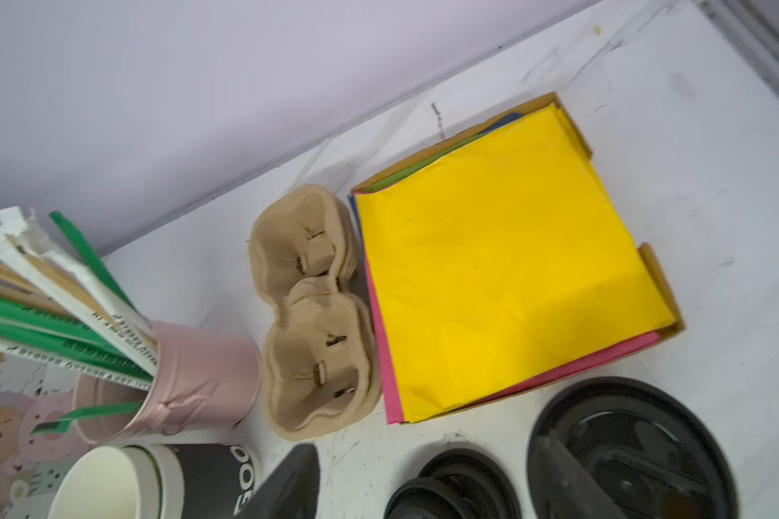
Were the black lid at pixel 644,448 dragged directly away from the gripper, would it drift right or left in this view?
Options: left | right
right
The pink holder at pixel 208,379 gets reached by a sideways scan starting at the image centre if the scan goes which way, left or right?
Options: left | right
left
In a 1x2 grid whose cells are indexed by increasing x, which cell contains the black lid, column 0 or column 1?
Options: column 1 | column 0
column 1
